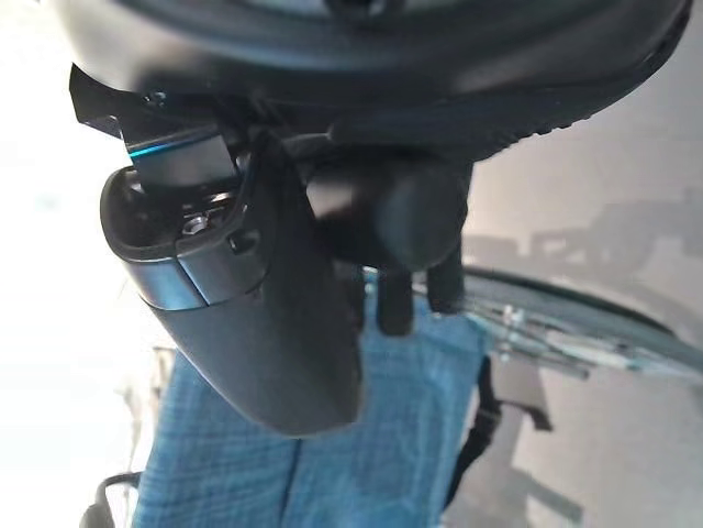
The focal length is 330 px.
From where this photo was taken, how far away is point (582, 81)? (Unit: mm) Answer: 58 millimetres.
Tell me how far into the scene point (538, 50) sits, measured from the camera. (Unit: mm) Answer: Close to 50 millimetres.
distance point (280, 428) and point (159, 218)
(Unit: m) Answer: ~0.059 metres
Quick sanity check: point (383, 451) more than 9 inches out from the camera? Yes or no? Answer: Yes.
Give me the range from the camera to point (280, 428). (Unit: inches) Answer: Estimated at 3.4 inches.
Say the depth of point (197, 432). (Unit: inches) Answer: Roughly 5.9 inches.
